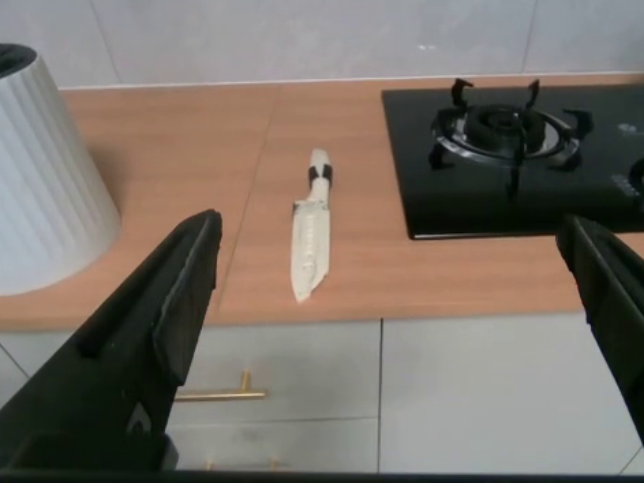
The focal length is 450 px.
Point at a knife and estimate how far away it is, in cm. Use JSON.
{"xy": [311, 239], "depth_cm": 48.1}
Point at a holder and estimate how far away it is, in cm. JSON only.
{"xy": [10, 163], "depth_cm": 37.3}
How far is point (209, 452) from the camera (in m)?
0.682
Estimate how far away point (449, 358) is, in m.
0.502
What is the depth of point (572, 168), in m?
0.605
